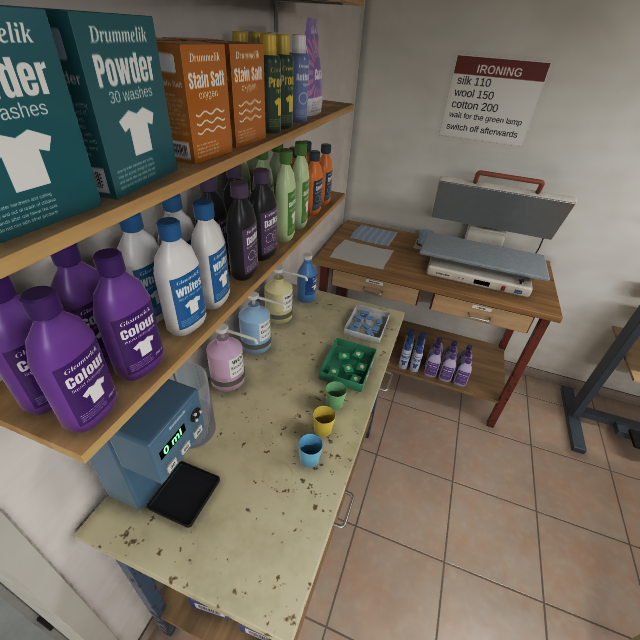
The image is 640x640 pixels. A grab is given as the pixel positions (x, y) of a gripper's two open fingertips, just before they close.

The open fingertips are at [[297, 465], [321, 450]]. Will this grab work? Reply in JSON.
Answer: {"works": false, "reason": "slips"}

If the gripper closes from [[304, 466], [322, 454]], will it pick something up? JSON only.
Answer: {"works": false, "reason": "blocked"}

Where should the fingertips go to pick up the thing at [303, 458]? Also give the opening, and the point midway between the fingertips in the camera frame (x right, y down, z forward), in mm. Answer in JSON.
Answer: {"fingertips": [[295, 454], [322, 462]], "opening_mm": 77, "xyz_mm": [-30, 381, 1050]}

